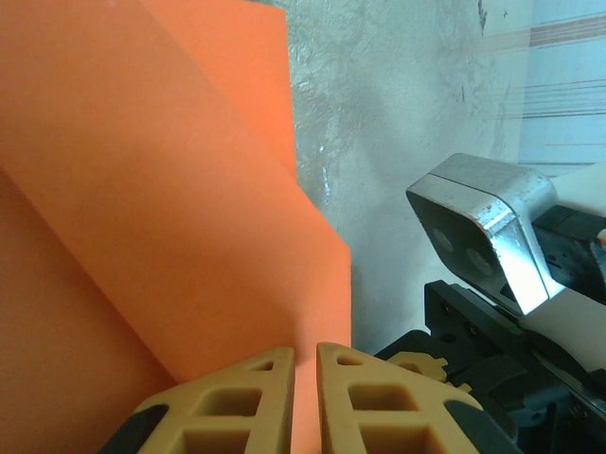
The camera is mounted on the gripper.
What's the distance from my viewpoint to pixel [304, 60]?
The camera is 10.6 centimeters from pixel [304, 60].
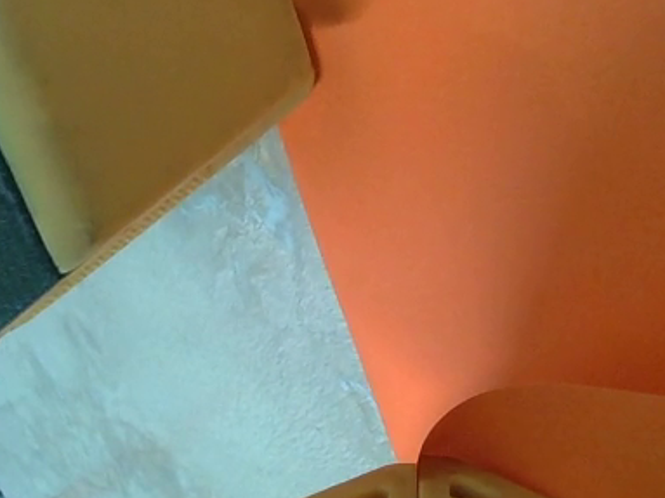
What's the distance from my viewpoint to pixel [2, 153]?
The camera is 6.7 centimeters from pixel [2, 153].
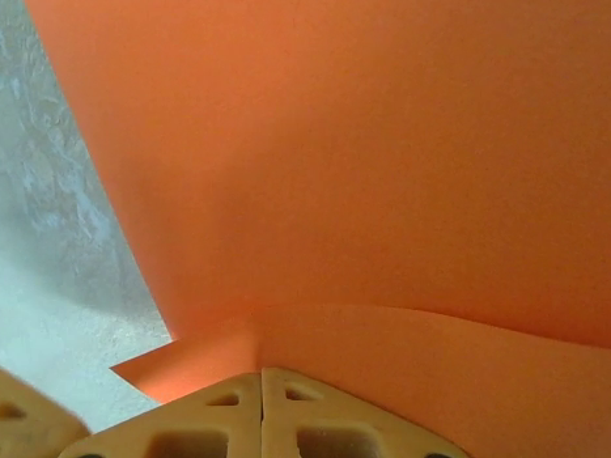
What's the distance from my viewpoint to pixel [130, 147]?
The camera is 9.0 centimeters from pixel [130, 147].
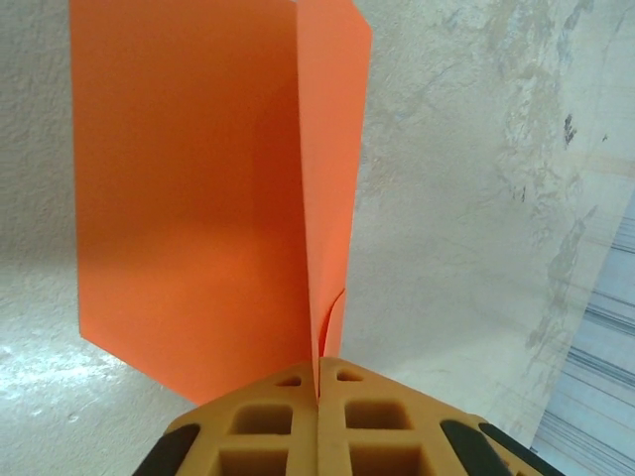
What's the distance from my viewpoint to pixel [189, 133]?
The camera is 10.5 centimeters from pixel [189, 133].
